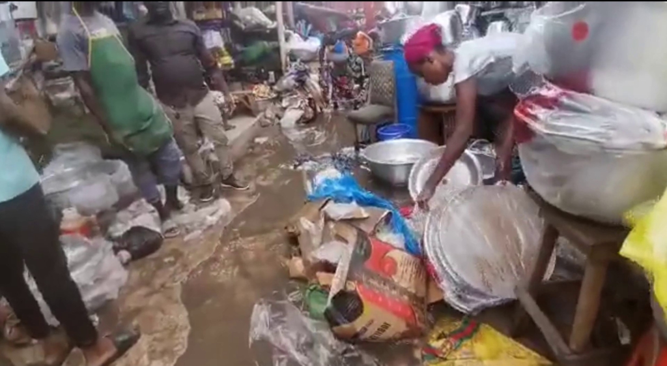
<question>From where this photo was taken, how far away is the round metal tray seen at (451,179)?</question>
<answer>4.84 metres</answer>
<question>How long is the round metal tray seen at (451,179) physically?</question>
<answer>0.44 metres</answer>
